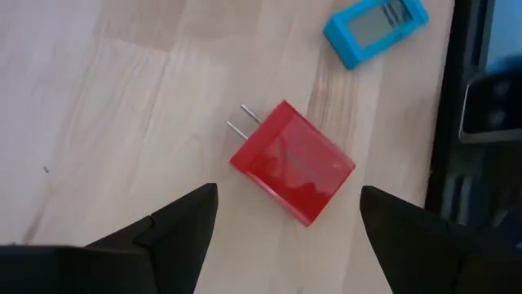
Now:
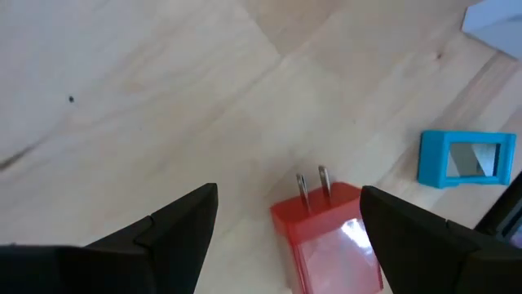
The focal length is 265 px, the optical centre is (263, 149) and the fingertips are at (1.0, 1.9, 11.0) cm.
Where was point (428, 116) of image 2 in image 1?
[319, 16]
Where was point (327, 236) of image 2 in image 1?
[273, 146]
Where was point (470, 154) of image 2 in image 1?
[378, 18]
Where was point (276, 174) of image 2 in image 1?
[219, 135]
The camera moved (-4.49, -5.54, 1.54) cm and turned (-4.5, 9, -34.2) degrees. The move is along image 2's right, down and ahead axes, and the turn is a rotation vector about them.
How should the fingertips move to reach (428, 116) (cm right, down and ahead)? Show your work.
Same point in image 1: (319, 16)
Lens distortion: small
With the camera's turn undone = (319, 16) rotated by (4.5, -9, 34.2) degrees = (350, 40)
Shift in x = 350 - 428 = -78 px
Pixels from centre = 350 - 263 = 87 px
Depth = (focal length · move right - pixels from centre · move ahead) / shift = (265 · (-4.49) - 87 · 1.54) / (-78) = (-1189.85 - 133.98) / (-78) = -1323.83 / (-78) = 17.0 cm
Right of the camera ≈ 10.8 cm
Down from the camera ≈ -2.1 cm
Offset = (right, down, depth) - fingertips = (10.8, -2.1, 17.0) - (1.0, 1.9, 11.0) = (9.8, -4.0, 6.0) cm
Between the fingers? no
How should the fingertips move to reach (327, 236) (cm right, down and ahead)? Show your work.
Same point in image 1: (273, 146)
Lens distortion: small
With the camera's turn undone = (273, 146) rotated by (4.5, -9, 34.2) degrees = (240, 120)
Shift in y = 120 - 236 = -116 px
Pixels from centre = 120 - 149 = -29 px
Depth = (focal length · move down - pixels from centre · move ahead) / shift = (265 · (-5.54) - (-29) · 1.54) / (-116) = (-1468.1 - (-44.66)) / (-116) = -1423.44 / (-116) = 12.3 cm
Right of the camera = (x - centre x) · depth / focal length = (327 - 263) · 12.3 / 265 = 3.0 cm
Down from the camera = (y - centre y) · depth / focal length = (236 - 149) · 12.3 / 265 = 4.0 cm
Offset = (right, down, depth) - fingertips = (3.0, 4.0, 12.3) - (1.0, 1.9, 11.0) = (2.0, 2.1, 1.3) cm
Between the fingers? no
